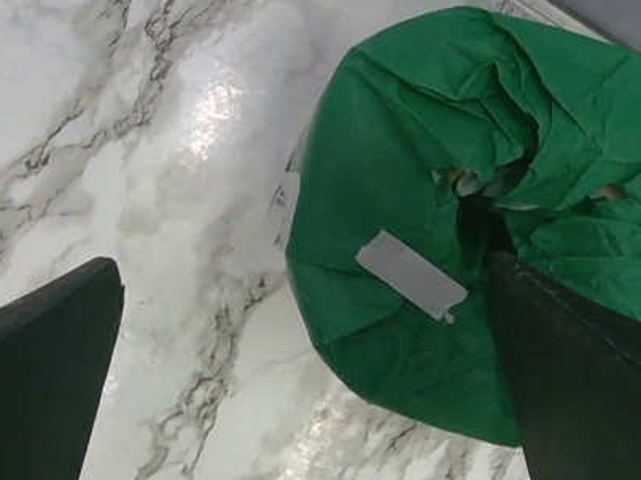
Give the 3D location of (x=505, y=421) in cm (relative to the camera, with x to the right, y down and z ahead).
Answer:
(4.3, 4.2, 14.9)

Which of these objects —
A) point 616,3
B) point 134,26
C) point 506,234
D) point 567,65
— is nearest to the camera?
point 567,65

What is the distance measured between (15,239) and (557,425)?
215mm

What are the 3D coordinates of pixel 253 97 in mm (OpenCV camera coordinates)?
(-27, -58, 249)

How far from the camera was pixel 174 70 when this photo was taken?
0.244 m

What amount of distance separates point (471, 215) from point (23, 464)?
11.0cm

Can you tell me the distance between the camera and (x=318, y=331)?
147 mm

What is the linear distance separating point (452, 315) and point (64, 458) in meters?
0.087

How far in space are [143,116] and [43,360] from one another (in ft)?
0.500

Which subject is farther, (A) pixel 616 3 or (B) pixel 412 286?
(A) pixel 616 3

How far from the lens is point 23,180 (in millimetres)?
244

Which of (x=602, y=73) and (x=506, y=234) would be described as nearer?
(x=602, y=73)

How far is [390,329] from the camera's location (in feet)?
0.485

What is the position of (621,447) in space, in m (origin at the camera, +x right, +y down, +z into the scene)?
(0.039, 0.027, 0.083)

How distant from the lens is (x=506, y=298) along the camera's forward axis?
134mm

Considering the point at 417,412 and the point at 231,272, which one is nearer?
the point at 417,412

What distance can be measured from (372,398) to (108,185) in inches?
5.85

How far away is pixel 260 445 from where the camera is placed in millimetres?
266

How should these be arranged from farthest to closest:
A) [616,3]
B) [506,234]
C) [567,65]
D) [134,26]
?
[616,3]
[134,26]
[506,234]
[567,65]

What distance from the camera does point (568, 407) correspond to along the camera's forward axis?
3.95 inches

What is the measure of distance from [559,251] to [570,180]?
0.021m

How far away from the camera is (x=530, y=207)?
0.485ft

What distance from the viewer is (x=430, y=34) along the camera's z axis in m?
0.137
